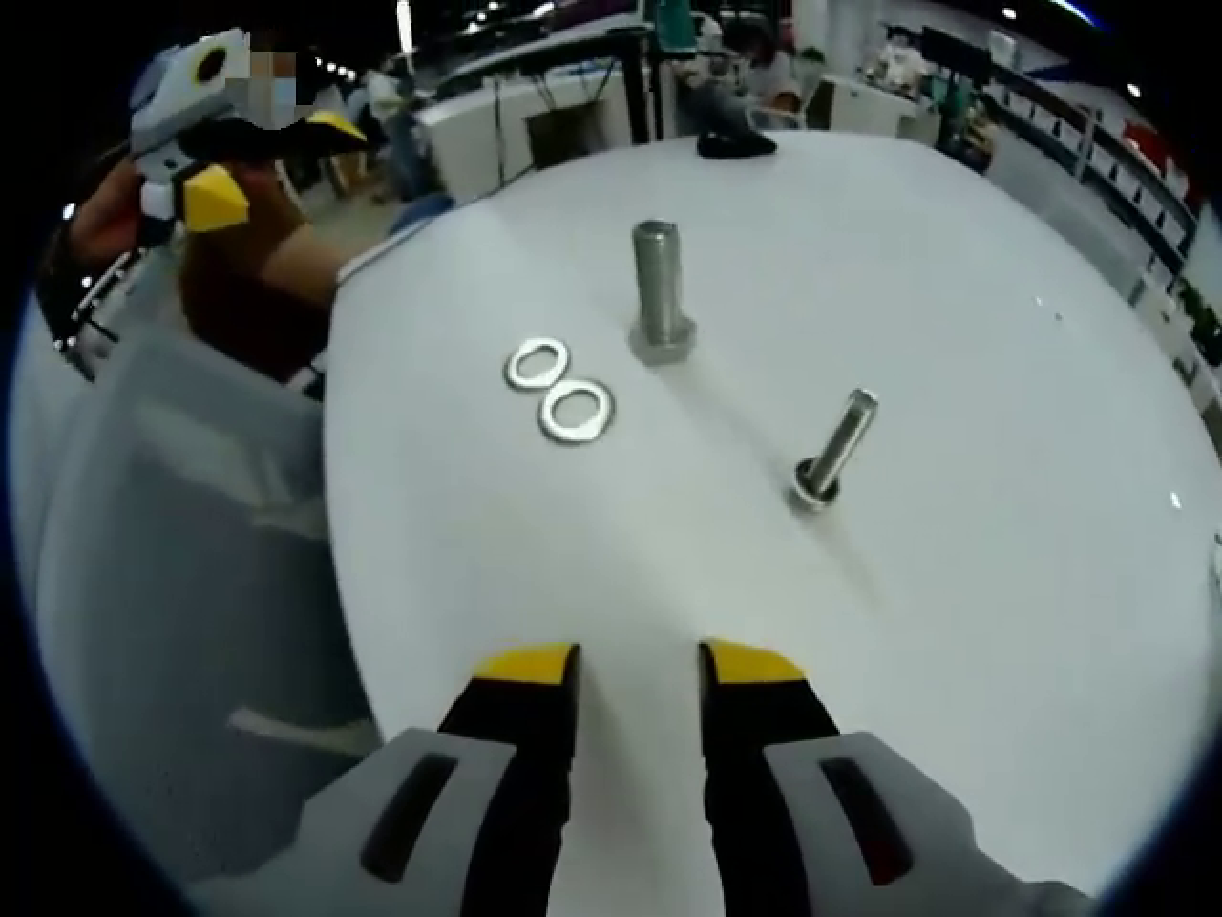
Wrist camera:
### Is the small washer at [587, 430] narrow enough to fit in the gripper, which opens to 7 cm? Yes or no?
Yes

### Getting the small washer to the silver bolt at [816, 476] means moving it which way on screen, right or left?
right

